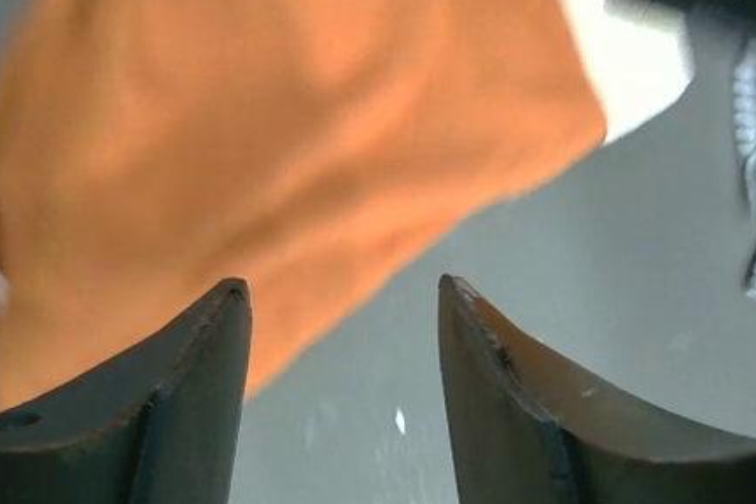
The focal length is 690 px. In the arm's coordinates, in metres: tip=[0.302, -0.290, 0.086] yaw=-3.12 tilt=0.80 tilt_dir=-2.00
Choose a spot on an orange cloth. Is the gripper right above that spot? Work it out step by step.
Orange cloth: at (289, 51)
Spot straight below the gripper: (255, 235)
Offset right in the image ≈ 0.011 m
Offset up in the image ≈ 0.055 m
Image right, in the arm's axes = (cos(yaw), sin(yaw)) = (cos(-3.12), sin(-3.12)) = (-1.000, -0.022)
Image up, in the arm's axes = (-sin(yaw), cos(yaw)) = (0.022, -1.000)
Move = offset right × image right + offset up × image up = 0.011 × (-1.000, -0.022) + 0.055 × (0.022, -1.000) = (-0.010, -0.055) m
Goal = tip + move = (0.302, -0.290) + (-0.010, -0.055) = (0.292, -0.345) m
Length of the move = √((-0.010)² + (-0.055)²) = 0.056 m
Lined up (within 0.02 m)? 0.056 ≥ 0.02, so no
